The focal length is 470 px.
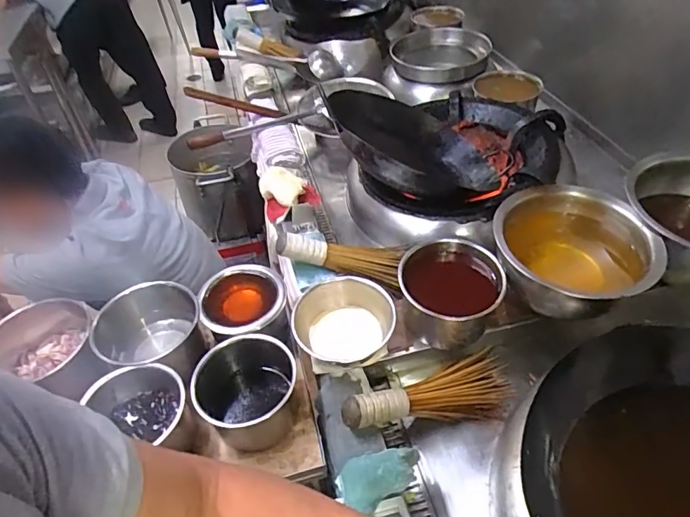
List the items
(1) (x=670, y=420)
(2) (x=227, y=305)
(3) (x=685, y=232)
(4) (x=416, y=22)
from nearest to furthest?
(1) (x=670, y=420) → (2) (x=227, y=305) → (3) (x=685, y=232) → (4) (x=416, y=22)

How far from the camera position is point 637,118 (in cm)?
142.3

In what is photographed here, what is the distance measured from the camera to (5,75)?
6.849 feet

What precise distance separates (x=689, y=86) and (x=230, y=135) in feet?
4.235

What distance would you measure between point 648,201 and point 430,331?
0.522 m

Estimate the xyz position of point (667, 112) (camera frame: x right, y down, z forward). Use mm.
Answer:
(940, -428, 1380)

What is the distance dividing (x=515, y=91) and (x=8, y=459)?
1.424 metres

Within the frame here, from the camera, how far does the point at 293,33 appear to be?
1828 mm

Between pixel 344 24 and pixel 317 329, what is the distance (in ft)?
4.259

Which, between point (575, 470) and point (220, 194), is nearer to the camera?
point (575, 470)

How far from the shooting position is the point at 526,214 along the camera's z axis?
89.7cm

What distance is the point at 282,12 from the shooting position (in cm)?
187.8

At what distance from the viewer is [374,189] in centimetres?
107.7

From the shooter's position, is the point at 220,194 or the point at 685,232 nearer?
the point at 685,232

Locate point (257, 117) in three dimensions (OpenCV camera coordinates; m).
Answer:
(-0.254, -0.409, 1.373)

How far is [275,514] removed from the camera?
1.302ft

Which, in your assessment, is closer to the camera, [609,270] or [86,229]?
[609,270]

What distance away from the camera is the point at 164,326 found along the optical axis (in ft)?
2.939

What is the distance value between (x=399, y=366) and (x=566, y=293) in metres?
0.314

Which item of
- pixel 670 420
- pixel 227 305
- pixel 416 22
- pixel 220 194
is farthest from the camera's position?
pixel 416 22

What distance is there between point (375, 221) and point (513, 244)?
33.8cm

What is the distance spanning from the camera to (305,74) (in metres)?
1.690

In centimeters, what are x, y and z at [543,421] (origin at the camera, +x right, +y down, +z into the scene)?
(24.4, 20.0, 58.2)
